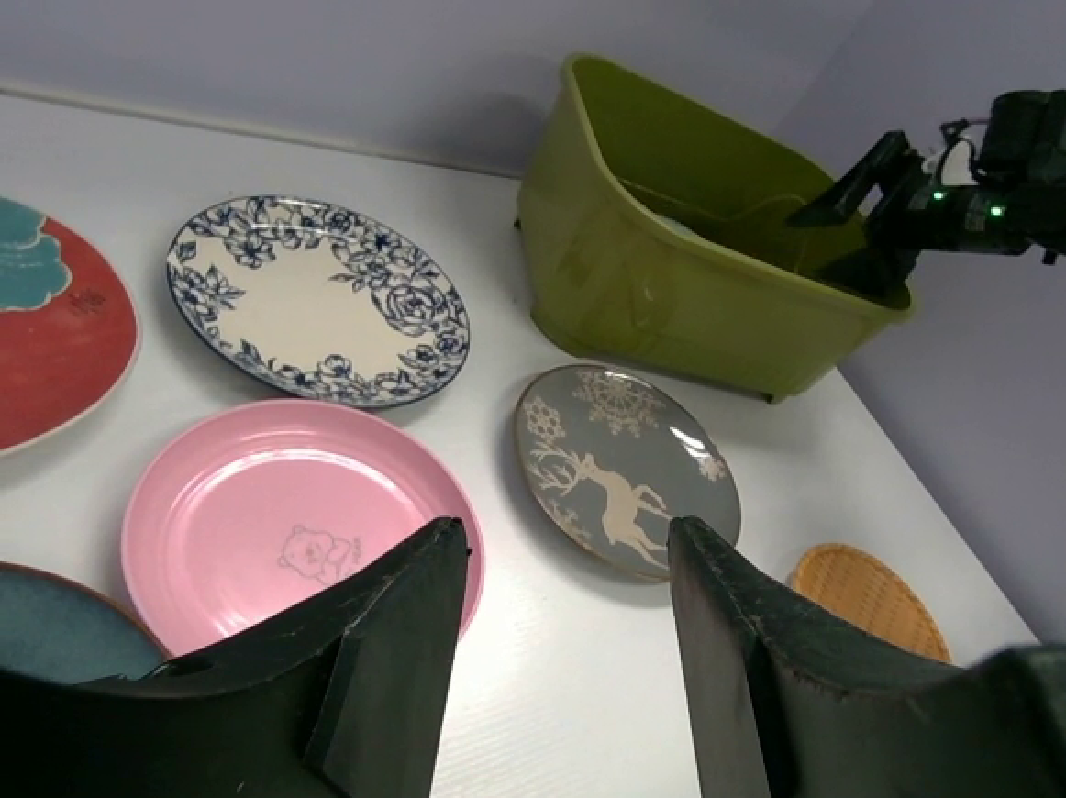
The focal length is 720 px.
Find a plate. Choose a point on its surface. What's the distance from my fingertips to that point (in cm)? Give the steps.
Where the fingertips would meet: at (563, 529), depth: about 14.9 cm
Plate: at (279, 496), depth: about 43.3 cm
Ahead = object depth - fingertip depth = 43.3 - 14.9 = 28.4 cm
Right of the fingertips: about -18.3 cm
Down from the fingertips: about 1.1 cm
Straight-line distance = sqrt(ahead^2 + right^2 + down^2) = sqrt(28.4^2 + (-18.3)^2 + 1.1^2) = 33.8 cm
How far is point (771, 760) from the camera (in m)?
0.068
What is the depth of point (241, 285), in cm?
50.8
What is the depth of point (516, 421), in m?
0.545
